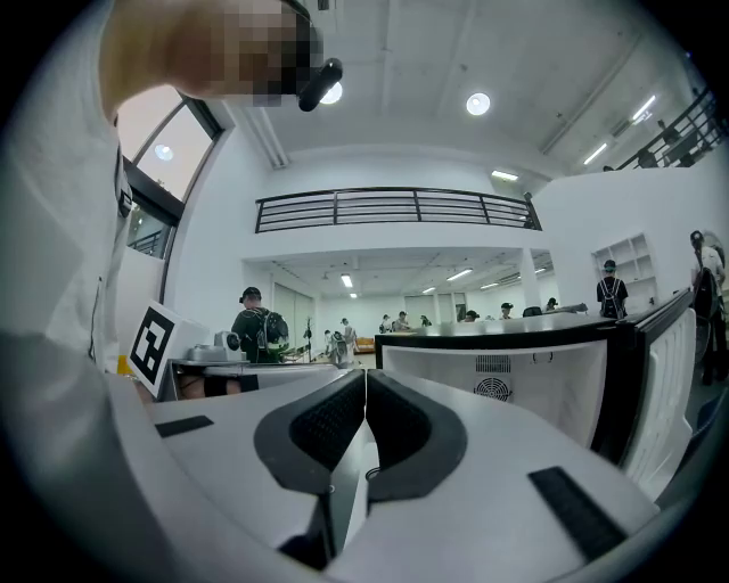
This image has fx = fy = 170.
What distance is the point at (x=517, y=212) from the camera at? Reply in plain English.
Roughly 3.05 metres from the viewpoint.

depth from camera for the point at (x=493, y=238)
Reply in plain English.
About 2.76 metres from the camera.

If you measured straight from the point at (x=382, y=131) to the point at (x=422, y=265) with a ruler, what would you get? Reply in plain English.
It comes to 3.09 metres.

